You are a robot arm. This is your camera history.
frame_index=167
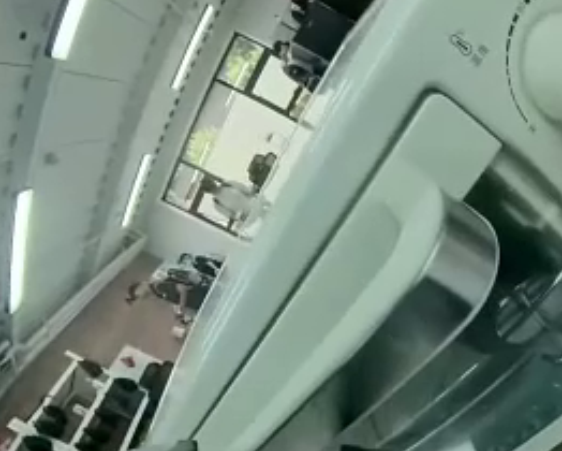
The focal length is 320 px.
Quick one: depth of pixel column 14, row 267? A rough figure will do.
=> 2.3 m
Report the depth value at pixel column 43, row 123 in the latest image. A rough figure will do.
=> 2.2 m
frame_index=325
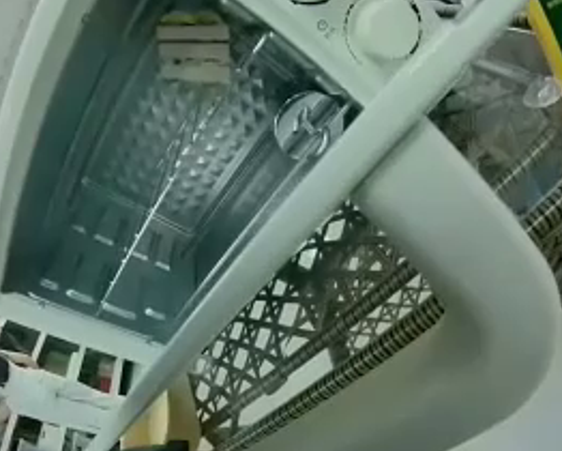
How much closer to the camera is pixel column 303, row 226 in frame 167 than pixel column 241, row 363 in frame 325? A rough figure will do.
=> 0.2 m
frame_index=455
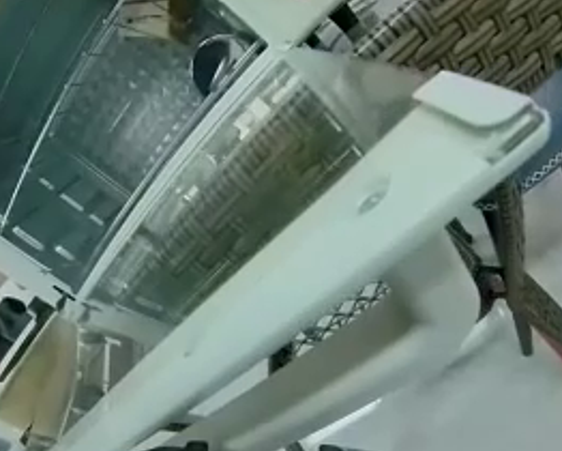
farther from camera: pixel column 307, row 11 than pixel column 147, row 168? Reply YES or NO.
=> NO
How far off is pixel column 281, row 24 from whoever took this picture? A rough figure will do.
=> 0.2 m
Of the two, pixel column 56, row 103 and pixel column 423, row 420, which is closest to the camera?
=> pixel column 56, row 103
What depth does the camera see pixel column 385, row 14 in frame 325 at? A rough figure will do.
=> 0.2 m
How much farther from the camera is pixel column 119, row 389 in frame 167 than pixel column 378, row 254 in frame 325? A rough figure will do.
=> 2.5 m
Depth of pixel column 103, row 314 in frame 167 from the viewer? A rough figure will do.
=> 4.1 m
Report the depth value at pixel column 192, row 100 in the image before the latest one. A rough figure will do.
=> 0.4 m
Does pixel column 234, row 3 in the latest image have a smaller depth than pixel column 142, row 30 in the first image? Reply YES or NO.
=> YES
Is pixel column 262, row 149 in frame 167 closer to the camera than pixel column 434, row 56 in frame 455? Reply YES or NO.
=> NO
